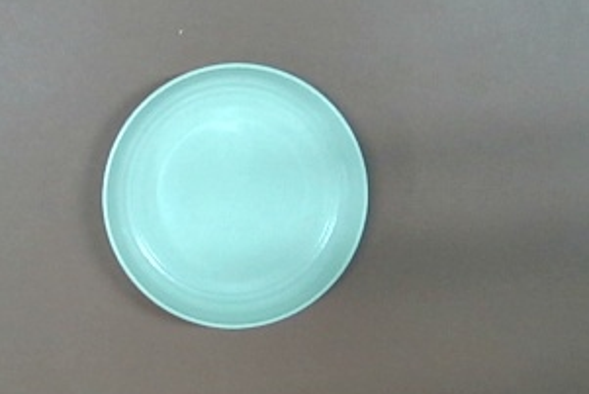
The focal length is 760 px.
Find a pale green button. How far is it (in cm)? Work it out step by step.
Location: (235, 183)
Edge pixels: (235, 63), (235, 328)
Span in the image = 328 − 63 = 265 px
True span ≈ 18.1 cm
Distance from the camera = focal length × true span / span in the image = 760 × 18.1 / 265 = 51.9 cm
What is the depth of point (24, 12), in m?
0.509
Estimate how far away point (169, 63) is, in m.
0.517
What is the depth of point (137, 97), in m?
0.522
